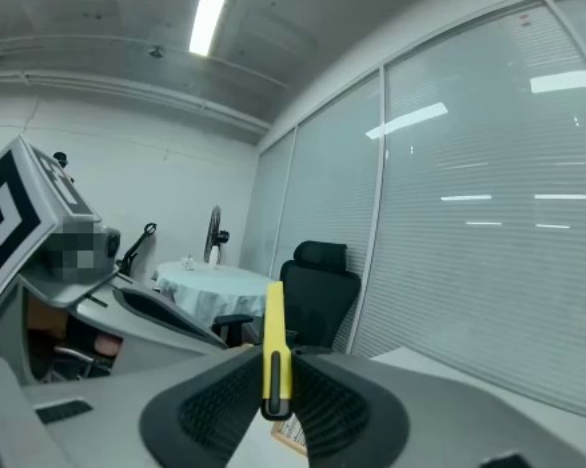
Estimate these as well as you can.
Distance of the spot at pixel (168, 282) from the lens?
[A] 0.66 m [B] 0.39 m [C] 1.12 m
C
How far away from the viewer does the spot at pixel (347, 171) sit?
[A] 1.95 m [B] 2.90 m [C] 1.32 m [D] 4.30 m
C
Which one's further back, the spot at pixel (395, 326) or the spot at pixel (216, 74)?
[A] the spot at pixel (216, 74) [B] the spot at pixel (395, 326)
A
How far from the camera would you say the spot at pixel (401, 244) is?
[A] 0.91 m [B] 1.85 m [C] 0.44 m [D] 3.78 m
A
